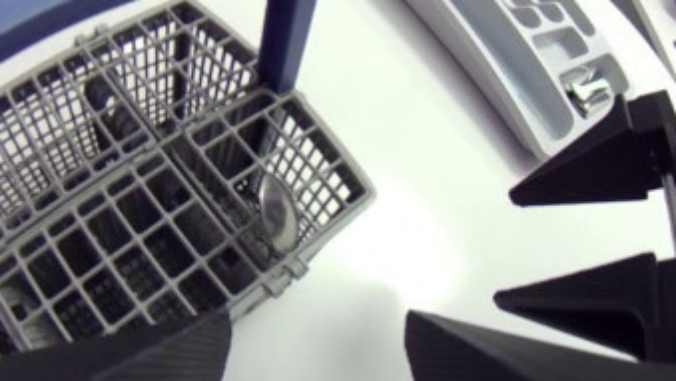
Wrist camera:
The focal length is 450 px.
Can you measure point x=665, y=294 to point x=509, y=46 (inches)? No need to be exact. 15 inches
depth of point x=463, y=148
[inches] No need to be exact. 15 inches
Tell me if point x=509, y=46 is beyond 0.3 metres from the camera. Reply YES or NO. YES
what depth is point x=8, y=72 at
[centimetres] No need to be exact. 29 centimetres
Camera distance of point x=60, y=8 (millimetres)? 77 millimetres
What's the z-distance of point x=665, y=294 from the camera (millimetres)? 125 millimetres
